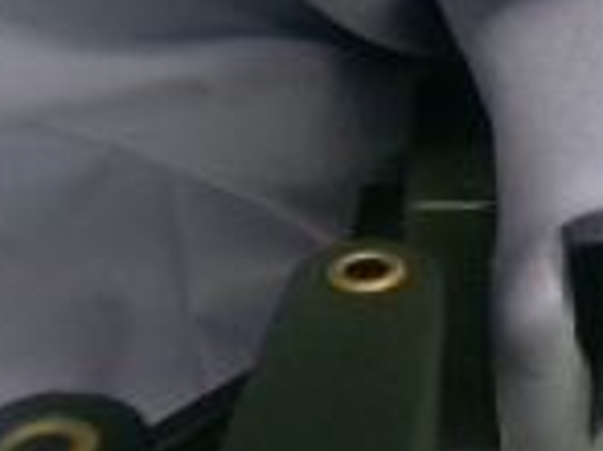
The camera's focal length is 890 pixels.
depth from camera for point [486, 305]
approximately 0.089 meters
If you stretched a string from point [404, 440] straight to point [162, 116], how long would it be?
approximately 0.074 meters
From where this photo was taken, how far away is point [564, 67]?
approximately 0.077 meters
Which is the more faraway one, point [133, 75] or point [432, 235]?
point [133, 75]
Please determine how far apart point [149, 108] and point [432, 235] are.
approximately 0.051 meters
